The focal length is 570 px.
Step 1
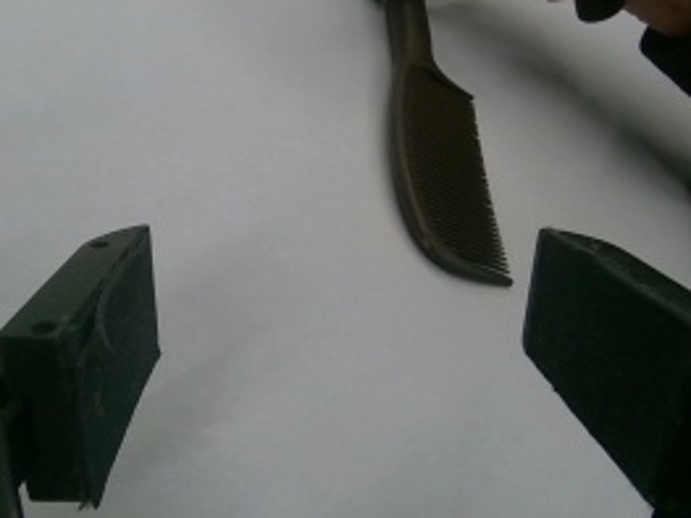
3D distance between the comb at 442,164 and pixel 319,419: 129 millimetres.
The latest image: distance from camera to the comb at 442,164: 246 millimetres.
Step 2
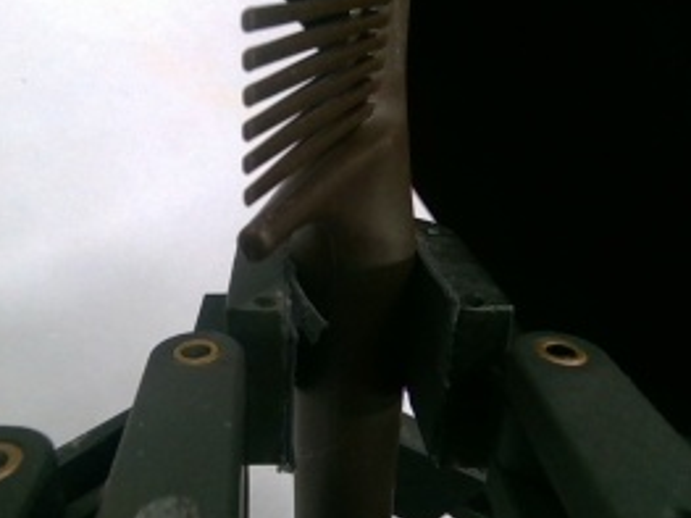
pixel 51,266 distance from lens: 188 millimetres.
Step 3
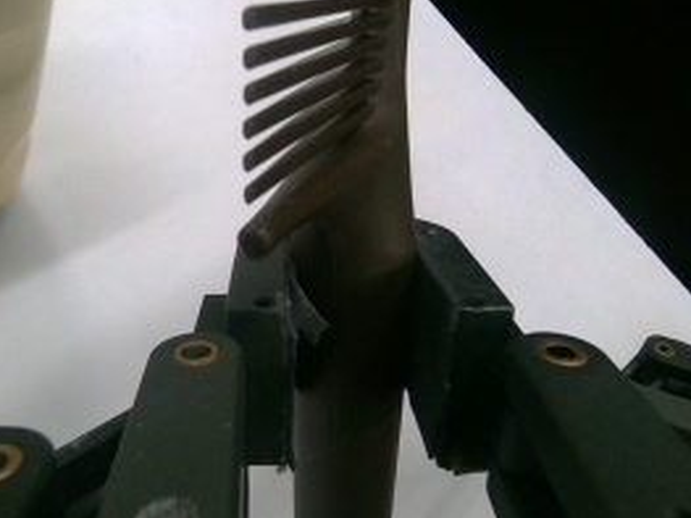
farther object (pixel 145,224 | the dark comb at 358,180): Pixel 145,224.
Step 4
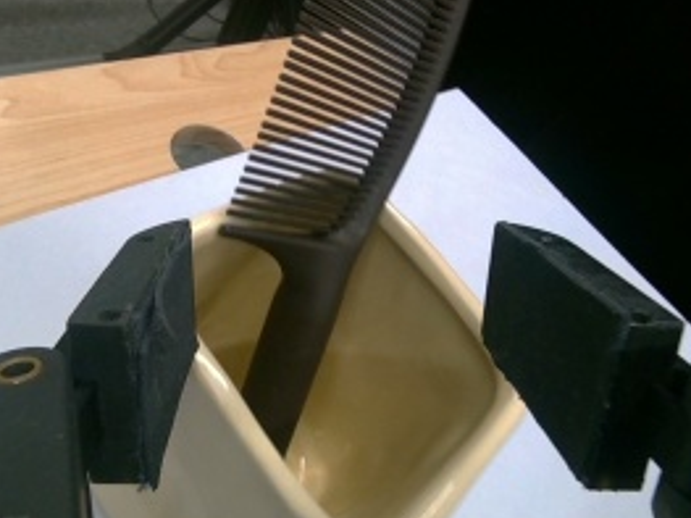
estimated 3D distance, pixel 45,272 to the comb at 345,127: 147 millimetres.
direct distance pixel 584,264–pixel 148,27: 1636 millimetres.
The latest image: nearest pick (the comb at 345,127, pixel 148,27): The comb at 345,127.
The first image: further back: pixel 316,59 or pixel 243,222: Pixel 316,59.
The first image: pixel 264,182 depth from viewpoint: 198 millimetres.
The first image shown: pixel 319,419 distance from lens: 163 millimetres.
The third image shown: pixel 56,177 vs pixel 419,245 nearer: Pixel 419,245.
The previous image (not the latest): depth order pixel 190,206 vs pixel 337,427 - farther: Pixel 190,206.
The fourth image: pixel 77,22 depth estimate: 1366 millimetres.
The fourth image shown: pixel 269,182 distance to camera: 139 millimetres.
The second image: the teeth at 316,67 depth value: 75 millimetres.
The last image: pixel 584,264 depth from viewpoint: 90 millimetres.
